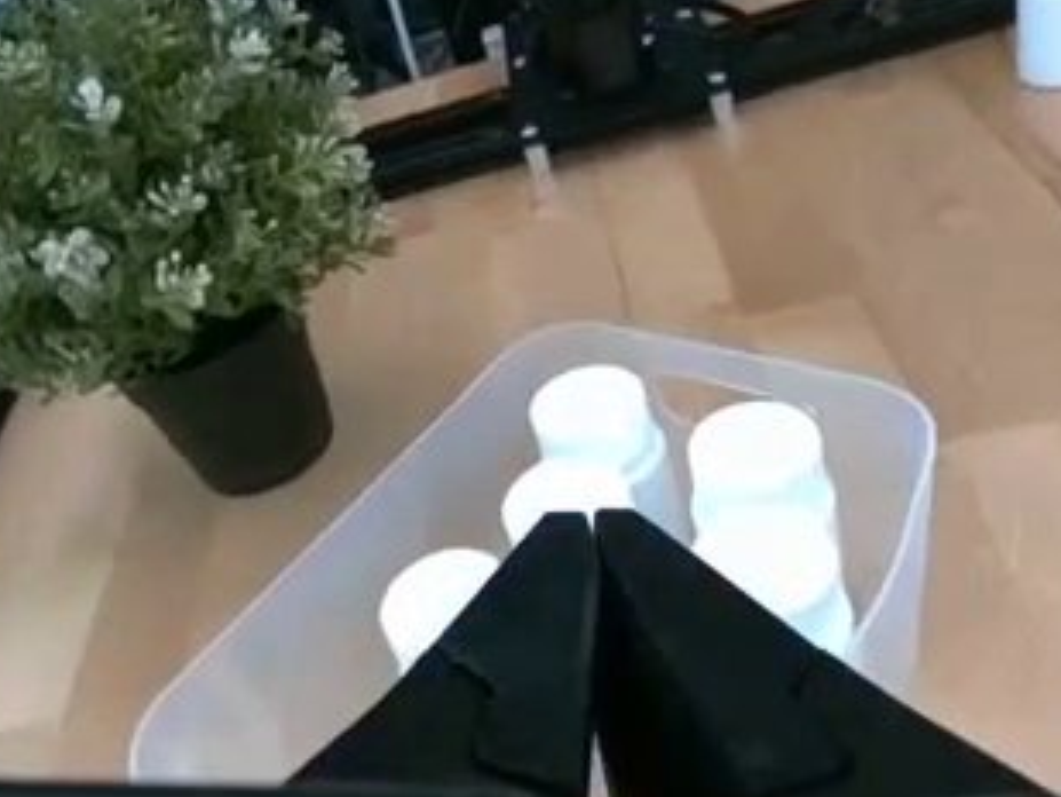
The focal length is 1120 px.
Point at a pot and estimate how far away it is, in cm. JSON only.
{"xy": [231, 400], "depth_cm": 43.7}
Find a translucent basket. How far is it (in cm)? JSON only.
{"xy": [293, 671], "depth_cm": 32.0}
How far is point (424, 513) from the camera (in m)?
0.350
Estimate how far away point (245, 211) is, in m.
0.382
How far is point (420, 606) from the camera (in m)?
0.297
